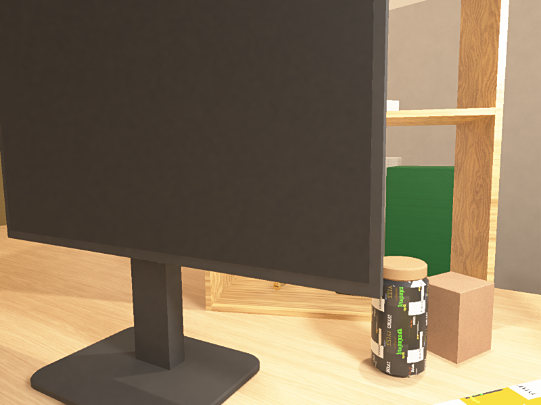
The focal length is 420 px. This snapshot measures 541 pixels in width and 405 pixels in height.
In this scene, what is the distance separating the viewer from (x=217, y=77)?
386mm

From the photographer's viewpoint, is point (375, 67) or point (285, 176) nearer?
point (375, 67)

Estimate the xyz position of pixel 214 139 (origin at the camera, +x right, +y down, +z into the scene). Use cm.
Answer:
(-5.3, -6.0, 39.5)

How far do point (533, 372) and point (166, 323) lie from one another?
16.68 inches

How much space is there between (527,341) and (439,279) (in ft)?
0.50

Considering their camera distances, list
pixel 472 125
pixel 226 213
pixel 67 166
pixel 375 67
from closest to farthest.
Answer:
pixel 375 67, pixel 226 213, pixel 67 166, pixel 472 125

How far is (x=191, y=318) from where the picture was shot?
0.65 metres

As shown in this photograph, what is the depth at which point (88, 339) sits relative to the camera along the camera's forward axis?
0.58m

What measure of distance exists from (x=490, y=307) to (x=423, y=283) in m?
0.13

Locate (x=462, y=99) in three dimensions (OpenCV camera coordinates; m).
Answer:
(0.337, -0.180, 0.731)

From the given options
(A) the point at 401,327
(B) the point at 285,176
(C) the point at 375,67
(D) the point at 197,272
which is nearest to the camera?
(C) the point at 375,67

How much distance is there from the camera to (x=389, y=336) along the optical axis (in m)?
0.47

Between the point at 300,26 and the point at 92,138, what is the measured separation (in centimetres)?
27.8

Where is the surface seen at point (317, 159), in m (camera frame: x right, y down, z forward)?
(0.039, -0.035, 0.345)

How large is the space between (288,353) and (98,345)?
244mm

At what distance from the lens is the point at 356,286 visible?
1.117ft

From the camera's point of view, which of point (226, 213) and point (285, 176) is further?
point (226, 213)

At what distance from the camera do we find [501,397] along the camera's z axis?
0.41 metres

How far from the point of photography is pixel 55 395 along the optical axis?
0.43 metres

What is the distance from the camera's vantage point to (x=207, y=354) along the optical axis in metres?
0.51

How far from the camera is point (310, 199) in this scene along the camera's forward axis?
0.35 m

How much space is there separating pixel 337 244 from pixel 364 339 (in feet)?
0.93
